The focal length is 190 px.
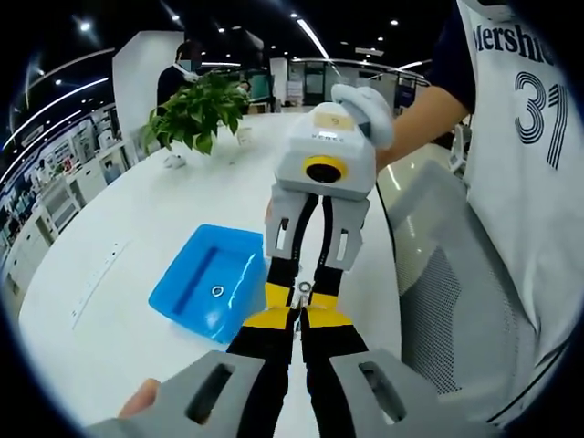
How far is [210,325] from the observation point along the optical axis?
0.719ft

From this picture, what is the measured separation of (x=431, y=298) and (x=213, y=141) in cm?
69.5

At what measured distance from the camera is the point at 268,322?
0.087 m

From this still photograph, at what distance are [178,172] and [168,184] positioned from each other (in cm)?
9.0

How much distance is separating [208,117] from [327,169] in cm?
56.9

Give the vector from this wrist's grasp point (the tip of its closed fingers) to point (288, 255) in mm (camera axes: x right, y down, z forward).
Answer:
(-10, -30, 40)

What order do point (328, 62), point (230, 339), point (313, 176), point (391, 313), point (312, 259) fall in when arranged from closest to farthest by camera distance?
point (313, 176) → point (230, 339) → point (391, 313) → point (312, 259) → point (328, 62)

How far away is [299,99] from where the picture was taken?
18.324 ft

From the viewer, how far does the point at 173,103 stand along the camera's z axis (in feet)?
1.519

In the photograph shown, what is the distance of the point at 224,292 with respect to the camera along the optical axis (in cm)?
26.3

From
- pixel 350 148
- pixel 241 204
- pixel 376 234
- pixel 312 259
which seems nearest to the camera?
pixel 350 148

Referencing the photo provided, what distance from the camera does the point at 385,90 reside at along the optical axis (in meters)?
4.573

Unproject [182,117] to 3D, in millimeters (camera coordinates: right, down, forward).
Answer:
(-349, -318, 457)

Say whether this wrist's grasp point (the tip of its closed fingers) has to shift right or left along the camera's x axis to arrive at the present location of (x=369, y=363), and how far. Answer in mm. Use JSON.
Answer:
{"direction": "right", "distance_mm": 22}

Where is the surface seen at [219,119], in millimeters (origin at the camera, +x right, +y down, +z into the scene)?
(-256, -339, 544)

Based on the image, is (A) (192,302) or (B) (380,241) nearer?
(A) (192,302)

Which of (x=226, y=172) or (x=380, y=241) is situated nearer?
(x=380, y=241)

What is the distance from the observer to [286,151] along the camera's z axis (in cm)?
11.5

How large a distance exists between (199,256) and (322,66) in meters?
6.690

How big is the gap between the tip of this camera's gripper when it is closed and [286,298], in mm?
33

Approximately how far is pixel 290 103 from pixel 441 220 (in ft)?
22.165

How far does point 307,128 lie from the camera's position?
0.108 metres

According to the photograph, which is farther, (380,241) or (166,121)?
(166,121)

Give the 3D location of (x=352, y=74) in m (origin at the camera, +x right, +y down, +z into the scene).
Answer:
(1.786, -4.628, 4.629)

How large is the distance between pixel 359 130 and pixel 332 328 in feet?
0.385

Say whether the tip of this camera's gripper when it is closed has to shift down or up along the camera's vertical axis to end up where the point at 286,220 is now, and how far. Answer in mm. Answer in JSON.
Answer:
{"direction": "up", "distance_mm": 59}

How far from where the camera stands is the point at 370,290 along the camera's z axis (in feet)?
0.870
